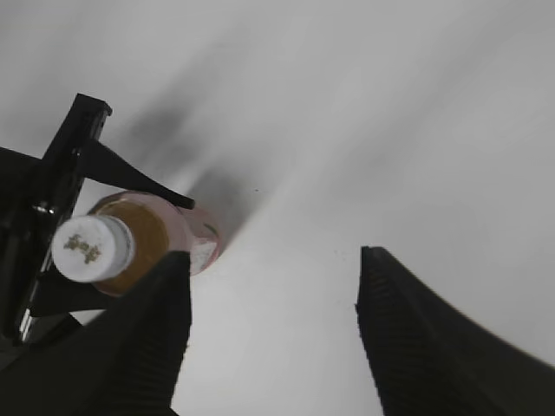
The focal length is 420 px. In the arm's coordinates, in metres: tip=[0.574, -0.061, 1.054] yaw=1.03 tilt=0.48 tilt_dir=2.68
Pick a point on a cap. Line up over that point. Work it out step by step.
Cap: pixel (91, 248)
Where the gripper would land: (282, 235)
Gap right in the image ≈ -0.079 m
Gap up in the image ≈ 0.005 m (as if seen from straight overhead; perspective puts the point's pixel below the landing spot)
Image right, in the arm's axes = (cos(yaw), sin(yaw)) = (cos(1.03), sin(1.03)) = (0.515, 0.857)
Image up, in the arm's axes = (-sin(yaw), cos(yaw)) = (-0.857, 0.515)
Move = gap right × image right + gap up × image up = -0.079 × (0.515, 0.857) + 0.005 × (-0.857, 0.515) = (-0.045, -0.065) m
New position = tip + move = (0.574, -0.061) + (-0.045, -0.065) = (0.529, -0.126) m
Length of the move = √((-0.045)² + (-0.065)²) = 0.079 m
Already lined up (within 0.02 m)? 0.079 ≥ 0.02, so no
